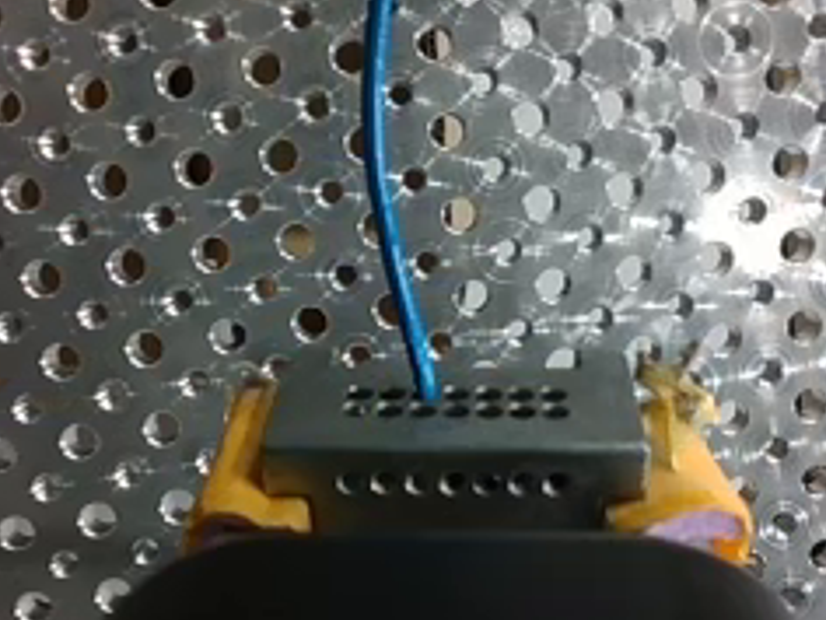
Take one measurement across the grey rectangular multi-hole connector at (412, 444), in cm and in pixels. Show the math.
True size ≈ 4.3 cm
Endpoints: (263, 447), (641, 440)
Size in the image = √((641 − 263)² + (447 − 440)²) = 378 px
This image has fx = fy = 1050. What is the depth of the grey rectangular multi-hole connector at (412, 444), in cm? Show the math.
Distance from the camera = focal length × true size ÷ size in the image = 1050 × 4.3 ÷ 378 = 11.9 cm
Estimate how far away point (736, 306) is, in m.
0.272
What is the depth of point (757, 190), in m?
0.266
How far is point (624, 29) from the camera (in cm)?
25.6
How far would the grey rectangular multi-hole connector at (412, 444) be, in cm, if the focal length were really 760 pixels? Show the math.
Distance from the camera = focal length × true size ÷ size in the image = 760 × 4.3 ÷ 378 = 8.6 cm
